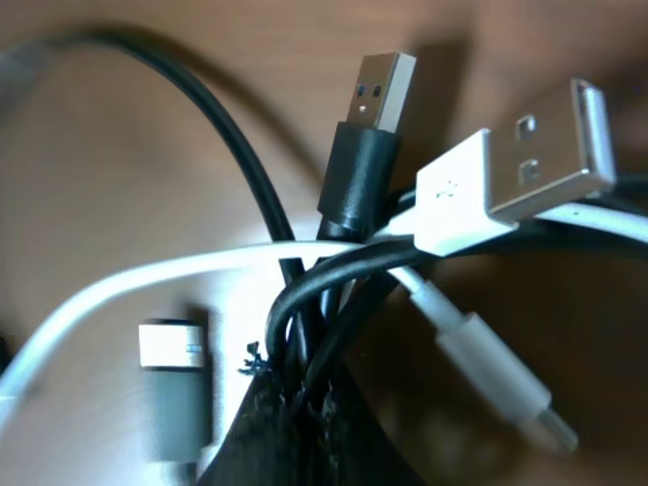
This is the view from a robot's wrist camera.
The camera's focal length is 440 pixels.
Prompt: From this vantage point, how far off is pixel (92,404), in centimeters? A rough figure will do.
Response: 14 centimeters

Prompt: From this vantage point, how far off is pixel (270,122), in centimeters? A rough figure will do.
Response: 10 centimeters

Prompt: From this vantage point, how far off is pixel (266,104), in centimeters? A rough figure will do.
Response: 10 centimeters

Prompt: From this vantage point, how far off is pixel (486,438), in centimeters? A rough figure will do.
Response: 10 centimeters

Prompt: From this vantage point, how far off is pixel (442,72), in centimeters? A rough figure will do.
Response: 9 centimeters

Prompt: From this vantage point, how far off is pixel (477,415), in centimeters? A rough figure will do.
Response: 10 centimeters

